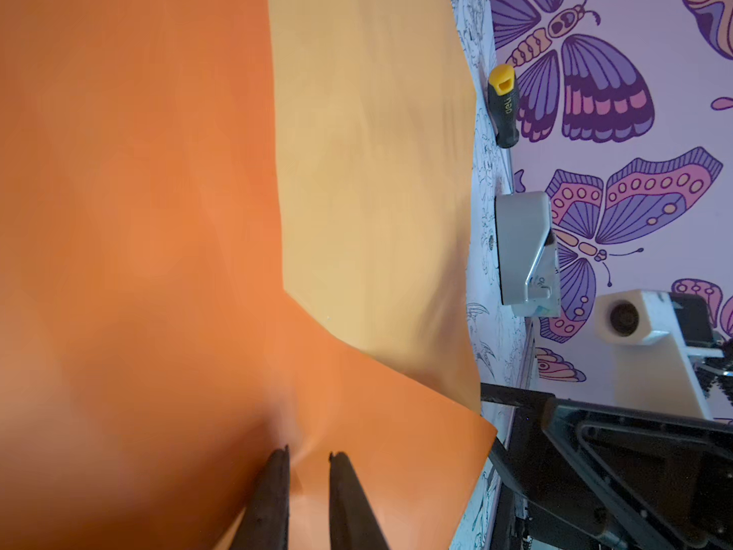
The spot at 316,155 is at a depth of 107 mm.
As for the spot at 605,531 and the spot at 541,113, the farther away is the spot at 541,113.
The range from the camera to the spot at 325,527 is 108 mm.
